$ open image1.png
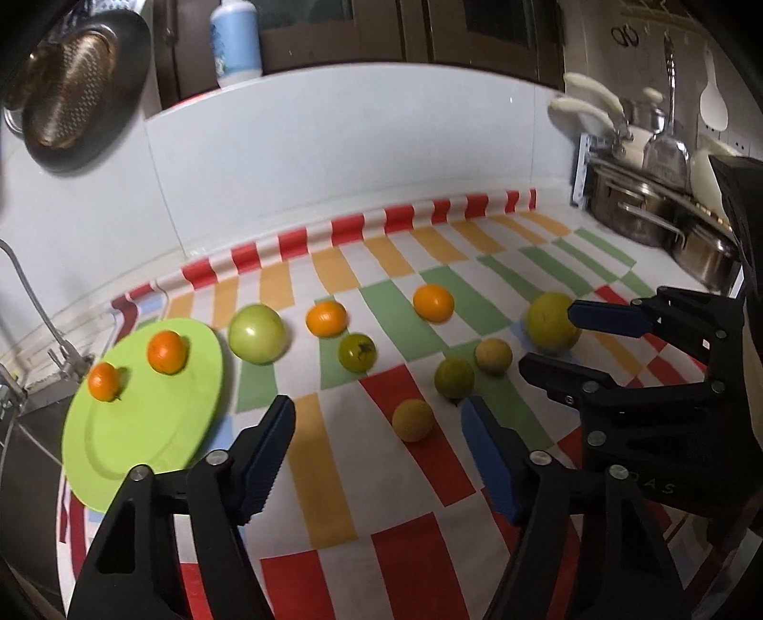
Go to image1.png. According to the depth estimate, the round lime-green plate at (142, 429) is 180mm from the camera.
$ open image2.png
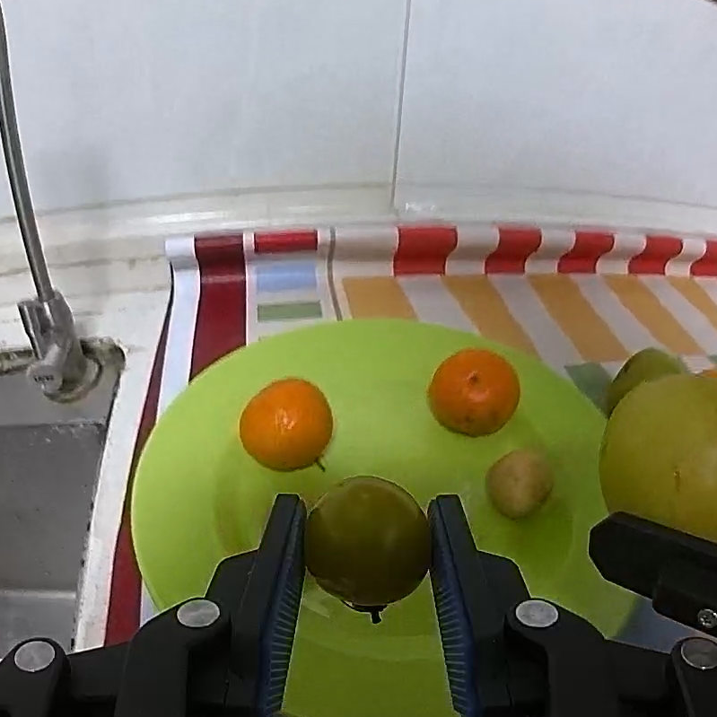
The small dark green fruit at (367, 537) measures 28mm across.
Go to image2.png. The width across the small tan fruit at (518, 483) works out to 30mm.
